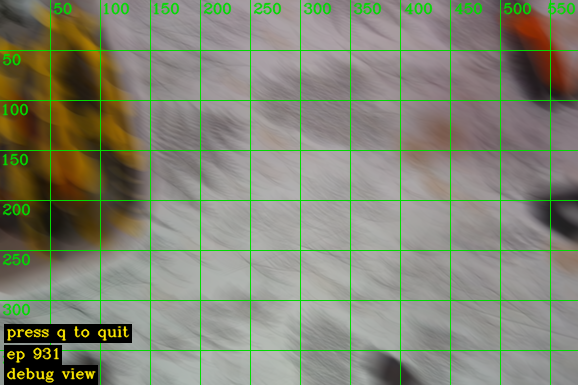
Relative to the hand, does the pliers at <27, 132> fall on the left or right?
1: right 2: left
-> 2
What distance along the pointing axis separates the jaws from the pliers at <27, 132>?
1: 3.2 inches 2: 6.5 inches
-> 2
